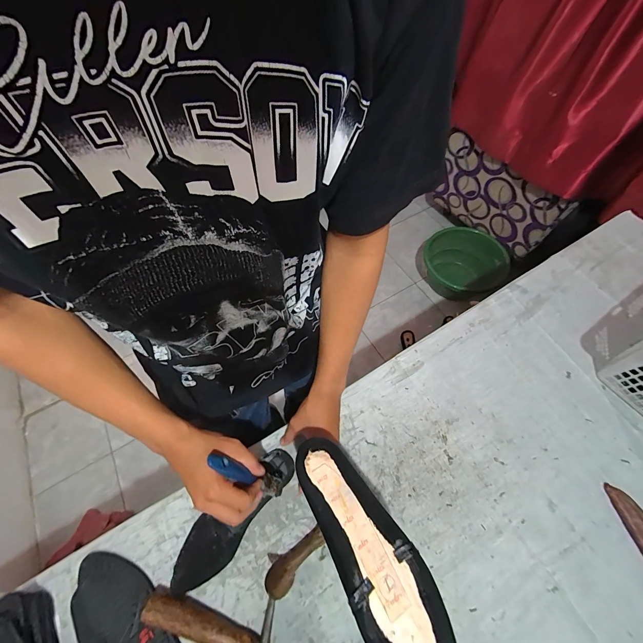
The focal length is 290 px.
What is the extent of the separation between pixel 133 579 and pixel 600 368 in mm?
893

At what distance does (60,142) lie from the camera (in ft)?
0.492

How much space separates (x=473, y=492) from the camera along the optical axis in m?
0.495

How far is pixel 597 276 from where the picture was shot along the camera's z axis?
2.323ft

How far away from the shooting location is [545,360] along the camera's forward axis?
23.52 inches

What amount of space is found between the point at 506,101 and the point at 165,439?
161.4cm

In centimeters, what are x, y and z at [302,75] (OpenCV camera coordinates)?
(-1.0, -13.7, 16.5)

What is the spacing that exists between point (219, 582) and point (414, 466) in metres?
0.354

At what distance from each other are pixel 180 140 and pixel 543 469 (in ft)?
2.223

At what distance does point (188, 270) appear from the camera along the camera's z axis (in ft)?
0.832

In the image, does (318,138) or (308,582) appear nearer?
(318,138)

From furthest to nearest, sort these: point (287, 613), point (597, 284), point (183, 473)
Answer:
point (597, 284) > point (287, 613) > point (183, 473)

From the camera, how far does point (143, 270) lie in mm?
235

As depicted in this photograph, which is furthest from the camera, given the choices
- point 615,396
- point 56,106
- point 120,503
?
point 120,503

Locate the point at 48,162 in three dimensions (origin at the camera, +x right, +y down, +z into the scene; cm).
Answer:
(-14.2, -8.3, 15.4)

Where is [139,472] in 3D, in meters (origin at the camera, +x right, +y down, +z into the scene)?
(-0.733, 0.607, 1.186)

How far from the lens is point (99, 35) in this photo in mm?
123

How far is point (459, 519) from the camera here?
0.478 m

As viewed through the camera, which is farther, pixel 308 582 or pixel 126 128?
pixel 308 582

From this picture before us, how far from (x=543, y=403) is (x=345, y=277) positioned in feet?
1.576

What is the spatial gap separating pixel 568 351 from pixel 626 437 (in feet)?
0.562

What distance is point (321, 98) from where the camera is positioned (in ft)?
0.583

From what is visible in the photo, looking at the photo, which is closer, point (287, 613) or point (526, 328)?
point (287, 613)
